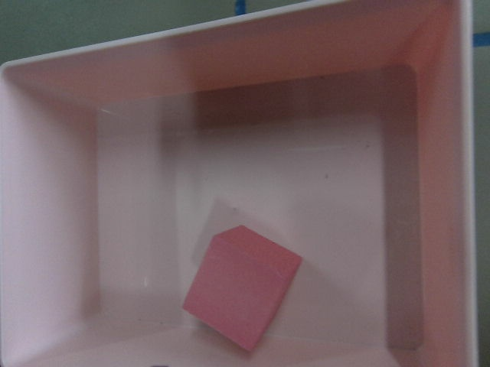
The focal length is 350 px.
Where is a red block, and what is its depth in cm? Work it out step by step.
Position in the image: (246, 273)
Endpoints: (215, 328), (264, 237)
Size in the image = √((264 - 215)² + (328 - 237)²) = 103 px
Physical size ≈ 7.8 cm
Depth = focal length · physical size / size in the image = 350 · 7.8 / 103 = 26.5 cm
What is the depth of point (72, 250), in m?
0.32
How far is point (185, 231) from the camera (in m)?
0.32
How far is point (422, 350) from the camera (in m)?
0.26
